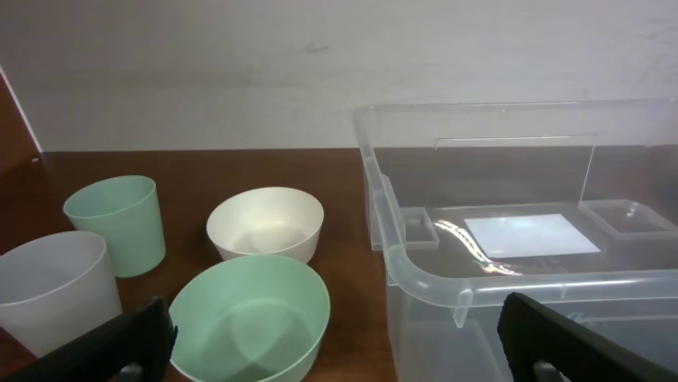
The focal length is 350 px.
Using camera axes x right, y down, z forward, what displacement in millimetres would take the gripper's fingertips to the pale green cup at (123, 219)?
[-195, -9, 212]
